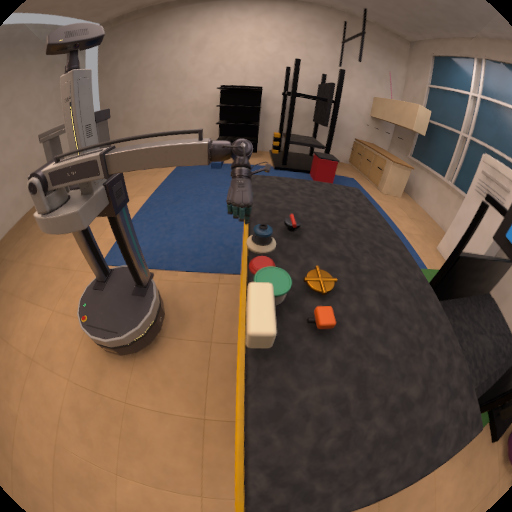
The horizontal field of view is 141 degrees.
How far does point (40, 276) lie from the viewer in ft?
4.485

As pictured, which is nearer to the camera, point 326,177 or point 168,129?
point 326,177

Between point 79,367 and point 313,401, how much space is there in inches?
59.48

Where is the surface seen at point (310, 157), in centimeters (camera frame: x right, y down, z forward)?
(127.1, -229.7, 435.4)

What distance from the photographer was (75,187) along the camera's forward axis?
2.181 feet

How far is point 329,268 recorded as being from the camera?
27.75 inches

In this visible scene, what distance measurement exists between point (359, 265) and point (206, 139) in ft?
2.305

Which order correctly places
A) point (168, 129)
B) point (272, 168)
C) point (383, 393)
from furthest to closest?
point (168, 129), point (272, 168), point (383, 393)

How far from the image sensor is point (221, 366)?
1.127 meters

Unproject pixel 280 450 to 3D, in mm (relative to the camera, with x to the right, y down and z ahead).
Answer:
(51, 405, 295)

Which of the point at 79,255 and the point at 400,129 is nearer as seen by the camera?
the point at 79,255

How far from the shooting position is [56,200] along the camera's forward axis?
1.742ft

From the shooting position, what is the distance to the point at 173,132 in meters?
0.520

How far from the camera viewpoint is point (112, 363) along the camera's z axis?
1006mm

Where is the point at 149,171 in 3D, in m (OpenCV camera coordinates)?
(-2.022, -1.604, 3.358)

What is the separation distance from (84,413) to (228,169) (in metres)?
3.762

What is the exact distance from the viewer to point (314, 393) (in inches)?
15.59

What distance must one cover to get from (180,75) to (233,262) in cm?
463.2

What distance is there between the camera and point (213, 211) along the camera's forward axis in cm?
235.2

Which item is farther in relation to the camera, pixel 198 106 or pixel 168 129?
pixel 168 129

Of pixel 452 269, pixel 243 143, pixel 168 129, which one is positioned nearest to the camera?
pixel 243 143

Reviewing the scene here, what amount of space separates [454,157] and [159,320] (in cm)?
483.9

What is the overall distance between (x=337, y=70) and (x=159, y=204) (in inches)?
187.86
